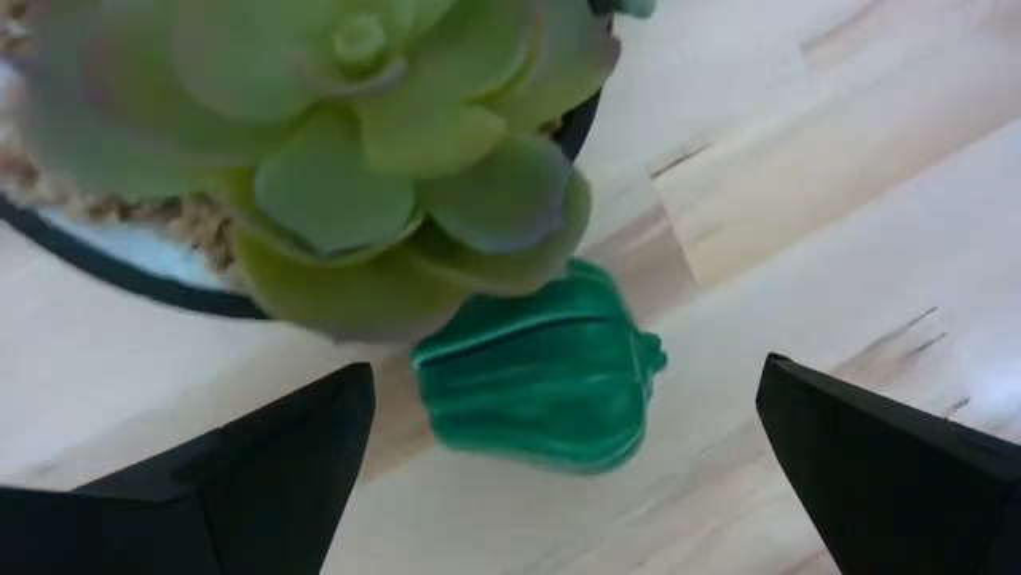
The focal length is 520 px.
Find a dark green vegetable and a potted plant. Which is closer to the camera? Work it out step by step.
Dark green vegetable: at (541, 371), depth ≈ 10.8 cm
Potted plant: at (343, 146), depth ≈ 6.0 cm
Depths: 6.0 < 10.8
Answer: potted plant
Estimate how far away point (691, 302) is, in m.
0.155
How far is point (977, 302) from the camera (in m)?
0.178
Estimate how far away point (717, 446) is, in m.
0.160
